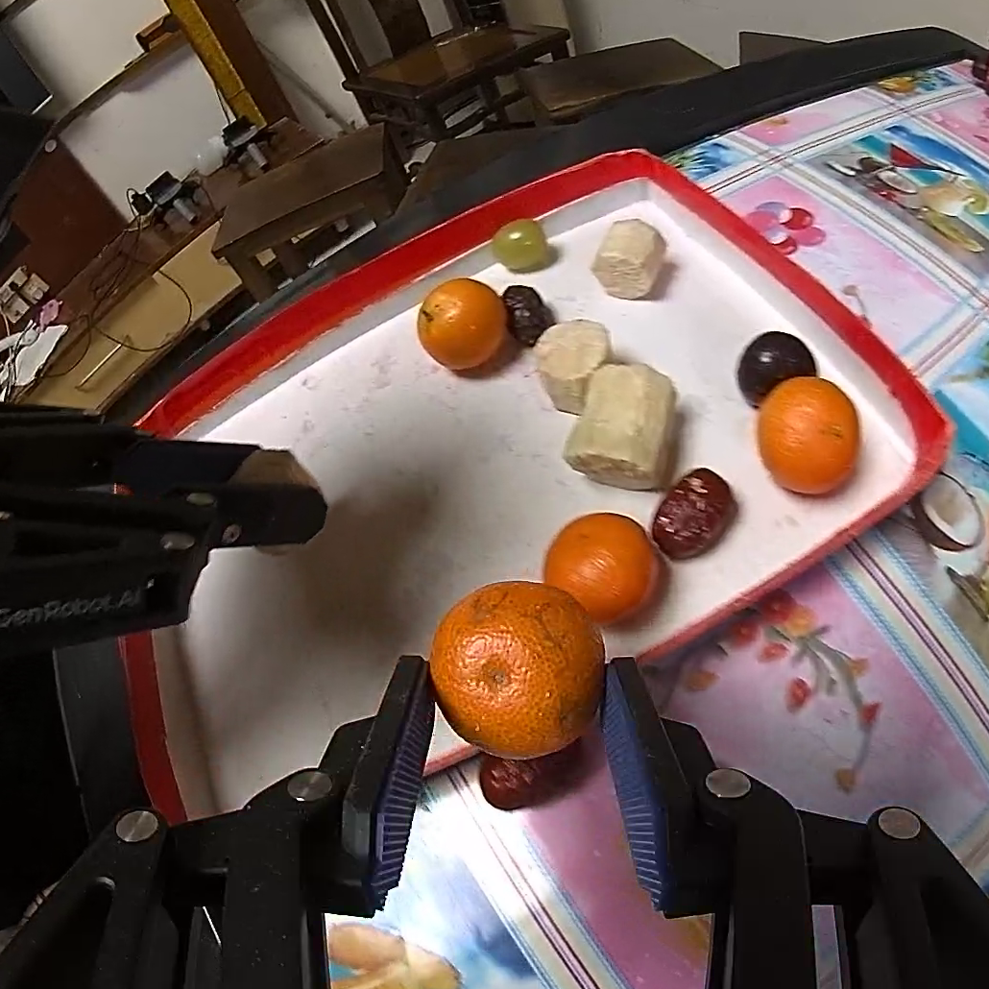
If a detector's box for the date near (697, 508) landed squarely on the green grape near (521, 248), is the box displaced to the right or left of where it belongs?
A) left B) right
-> A) left
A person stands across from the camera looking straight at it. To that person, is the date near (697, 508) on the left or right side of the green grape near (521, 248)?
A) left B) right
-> A) left
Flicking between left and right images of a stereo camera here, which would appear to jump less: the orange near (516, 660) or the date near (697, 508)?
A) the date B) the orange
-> A) the date
